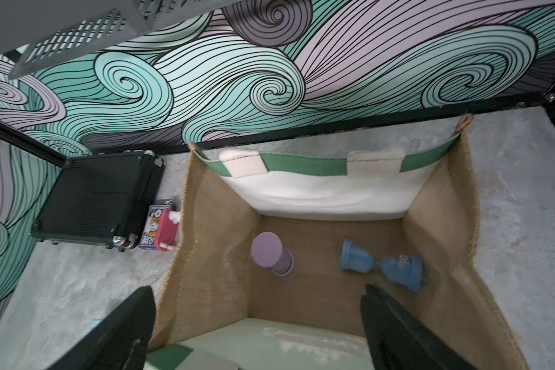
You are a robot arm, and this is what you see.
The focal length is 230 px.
(1) If a tool sweeps the blue hourglass @ (384, 265) rightward in the camera image, does the blue hourglass @ (384, 265) get closer to the purple hourglass @ (271, 253)?
Solution: No.
(2) During a left-to-right gripper sweep in the camera's view, is the blue hourglass @ (384, 265) reached before or after the gripper's present spot?
Solution: After.
